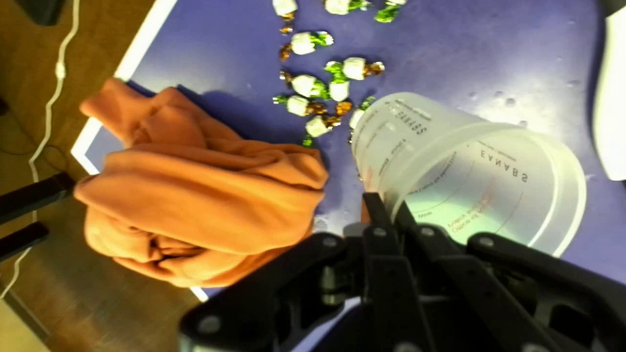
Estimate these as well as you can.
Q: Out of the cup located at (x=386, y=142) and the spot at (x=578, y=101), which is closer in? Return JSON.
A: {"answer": "cup located at (x=386, y=142)"}
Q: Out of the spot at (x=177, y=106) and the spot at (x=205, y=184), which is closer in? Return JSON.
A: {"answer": "spot at (x=205, y=184)"}
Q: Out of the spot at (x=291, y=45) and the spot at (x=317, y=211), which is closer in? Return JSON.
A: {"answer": "spot at (x=291, y=45)"}
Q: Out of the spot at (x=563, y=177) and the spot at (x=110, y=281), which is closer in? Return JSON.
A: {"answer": "spot at (x=563, y=177)"}
